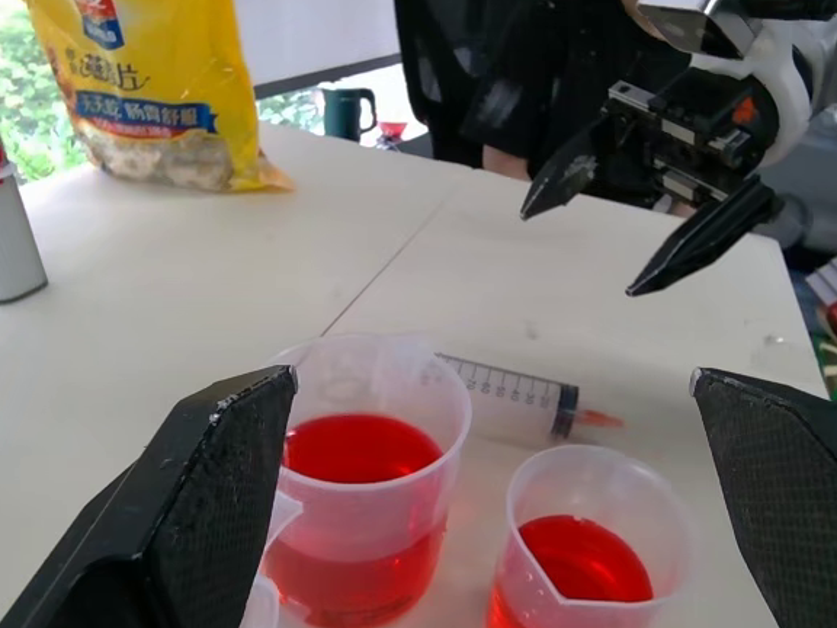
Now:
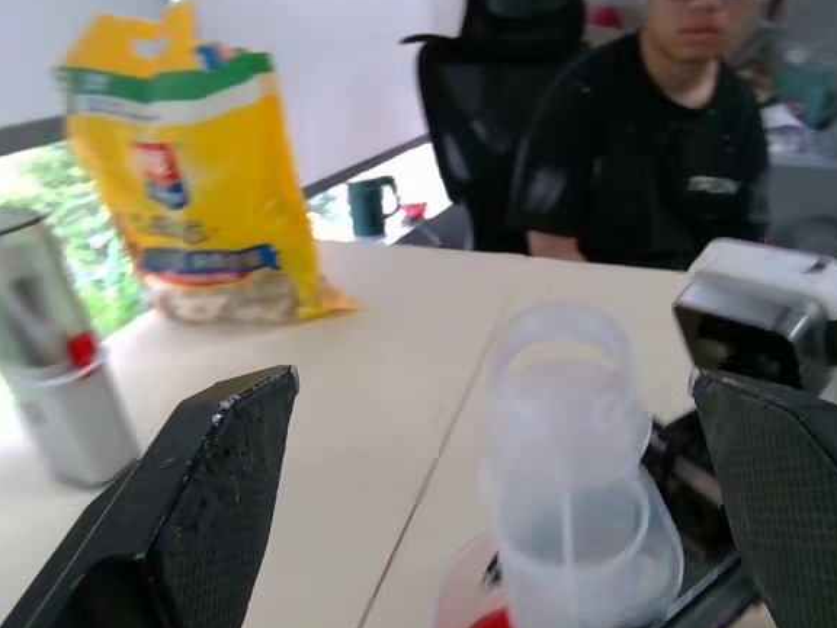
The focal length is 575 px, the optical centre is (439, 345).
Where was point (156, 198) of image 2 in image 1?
[90, 35]
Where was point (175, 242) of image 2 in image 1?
[108, 86]
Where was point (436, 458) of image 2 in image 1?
[335, 319]
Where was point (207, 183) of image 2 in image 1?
[143, 26]
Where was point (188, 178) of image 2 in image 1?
[123, 16]
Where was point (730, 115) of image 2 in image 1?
hidden
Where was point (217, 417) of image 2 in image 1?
on the gripper
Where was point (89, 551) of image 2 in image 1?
on the gripper
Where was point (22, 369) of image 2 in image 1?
out of view
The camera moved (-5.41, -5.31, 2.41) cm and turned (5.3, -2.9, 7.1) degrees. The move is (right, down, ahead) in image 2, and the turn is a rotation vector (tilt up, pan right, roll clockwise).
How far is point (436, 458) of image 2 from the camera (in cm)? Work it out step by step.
In image 1: (335, 319)
Lens distortion: small
Without the rotation = (335, 319) rotated by (-5.3, 2.9, -7.1) degrees = (366, 383)
Disparity in y = 383 − 458 = -75 px
Pixels from centre = 383 − 345 = 38 px
Depth = (focal length × move down − pixels from centre × move ahead) / disparity = (575 × (-5.31) − 38 × 2.41) / (-75) = (-3053.25 − 91.58) / (-75) = -3144.83 / (-75) = 41.9 cm
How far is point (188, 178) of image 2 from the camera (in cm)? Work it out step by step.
In image 1: (123, 16)
Lens distortion: too large to triangulate
Depth ≈ 47.7 cm
